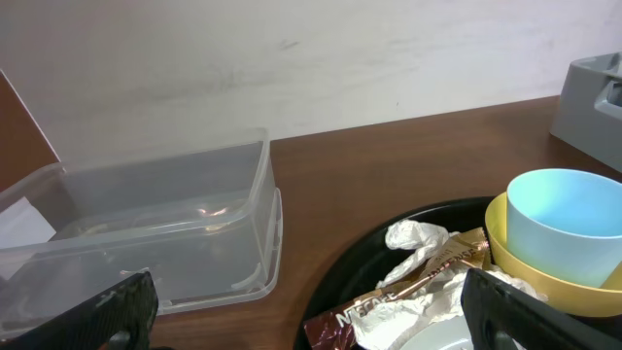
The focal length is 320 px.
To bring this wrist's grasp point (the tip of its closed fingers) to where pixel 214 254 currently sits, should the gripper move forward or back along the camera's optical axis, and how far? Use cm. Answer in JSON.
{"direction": "forward", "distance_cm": 18.2}

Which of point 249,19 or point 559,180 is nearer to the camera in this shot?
point 559,180

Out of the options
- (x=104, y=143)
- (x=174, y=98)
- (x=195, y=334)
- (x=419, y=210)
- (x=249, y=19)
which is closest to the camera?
(x=195, y=334)

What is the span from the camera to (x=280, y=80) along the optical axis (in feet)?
1.90

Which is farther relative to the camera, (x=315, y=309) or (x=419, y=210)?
(x=419, y=210)

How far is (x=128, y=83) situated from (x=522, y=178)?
631 millimetres

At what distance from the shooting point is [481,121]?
55.0 cm

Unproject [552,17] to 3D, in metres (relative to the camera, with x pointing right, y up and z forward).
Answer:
(0.404, 0.265, 0.525)

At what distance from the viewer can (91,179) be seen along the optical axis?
0.45 metres

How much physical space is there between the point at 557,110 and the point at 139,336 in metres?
0.57

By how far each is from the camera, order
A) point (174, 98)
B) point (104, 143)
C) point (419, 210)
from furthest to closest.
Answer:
point (104, 143) → point (174, 98) → point (419, 210)

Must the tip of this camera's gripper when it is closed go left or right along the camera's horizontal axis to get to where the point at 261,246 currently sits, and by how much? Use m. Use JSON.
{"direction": "left", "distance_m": 0.047}

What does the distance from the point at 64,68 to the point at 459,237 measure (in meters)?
0.69

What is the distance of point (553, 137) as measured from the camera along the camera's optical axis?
0.47m

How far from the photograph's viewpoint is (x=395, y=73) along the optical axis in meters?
0.57

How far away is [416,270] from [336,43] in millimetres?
415

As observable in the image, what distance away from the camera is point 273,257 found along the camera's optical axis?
344 mm

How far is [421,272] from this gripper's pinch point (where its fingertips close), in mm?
209

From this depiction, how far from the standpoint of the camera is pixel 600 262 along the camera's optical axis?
0.658ft

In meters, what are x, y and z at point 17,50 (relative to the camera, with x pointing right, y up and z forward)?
(-0.521, 0.221, 0.553)

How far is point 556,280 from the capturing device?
213 mm

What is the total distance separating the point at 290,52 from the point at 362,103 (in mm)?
162

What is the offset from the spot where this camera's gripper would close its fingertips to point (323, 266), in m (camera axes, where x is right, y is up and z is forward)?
(0.012, -0.061, 0.231)

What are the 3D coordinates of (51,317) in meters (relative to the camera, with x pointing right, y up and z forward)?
(-0.270, -0.148, 0.325)

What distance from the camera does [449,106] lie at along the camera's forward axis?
1.973ft

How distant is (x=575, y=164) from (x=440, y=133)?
19.0cm
